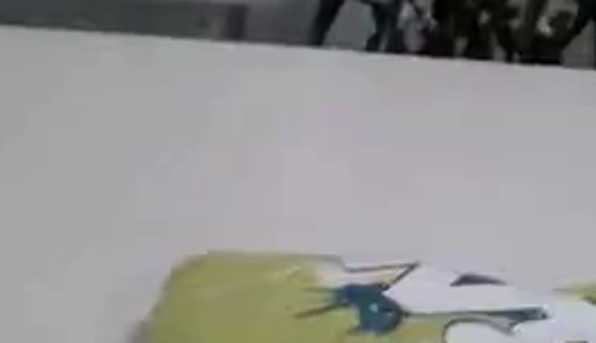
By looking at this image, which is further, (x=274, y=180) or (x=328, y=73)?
(x=328, y=73)

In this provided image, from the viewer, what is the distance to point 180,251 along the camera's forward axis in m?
0.336

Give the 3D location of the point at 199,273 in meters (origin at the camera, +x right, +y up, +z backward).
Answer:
(-0.040, -0.041, -0.298)

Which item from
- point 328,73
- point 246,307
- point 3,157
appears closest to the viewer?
point 246,307

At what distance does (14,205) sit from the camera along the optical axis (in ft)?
1.125

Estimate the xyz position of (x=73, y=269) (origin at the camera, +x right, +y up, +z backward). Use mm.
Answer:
(-96, -41, -309)

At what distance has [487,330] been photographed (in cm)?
29.3

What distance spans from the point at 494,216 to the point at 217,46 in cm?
26.9

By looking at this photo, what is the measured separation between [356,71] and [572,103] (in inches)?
6.61

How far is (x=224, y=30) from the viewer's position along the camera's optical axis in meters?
1.403

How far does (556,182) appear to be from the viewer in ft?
1.549

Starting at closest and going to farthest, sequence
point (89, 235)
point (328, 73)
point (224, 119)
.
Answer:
point (89, 235) < point (224, 119) < point (328, 73)

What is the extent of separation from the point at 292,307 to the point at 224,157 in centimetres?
15.5

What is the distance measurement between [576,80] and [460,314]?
0.419 meters

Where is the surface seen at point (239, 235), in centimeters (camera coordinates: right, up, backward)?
(-2.9, -3.0, -35.6)

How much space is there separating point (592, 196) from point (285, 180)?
0.609ft

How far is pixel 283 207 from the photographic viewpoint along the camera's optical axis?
0.386 m

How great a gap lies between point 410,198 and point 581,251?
0.089 m

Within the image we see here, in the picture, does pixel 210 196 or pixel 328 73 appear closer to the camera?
pixel 210 196

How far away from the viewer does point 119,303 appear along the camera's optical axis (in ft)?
0.968

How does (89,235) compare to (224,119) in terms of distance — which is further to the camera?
(224,119)

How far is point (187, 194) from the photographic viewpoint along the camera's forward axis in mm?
380

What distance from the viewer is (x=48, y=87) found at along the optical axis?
1.537 ft
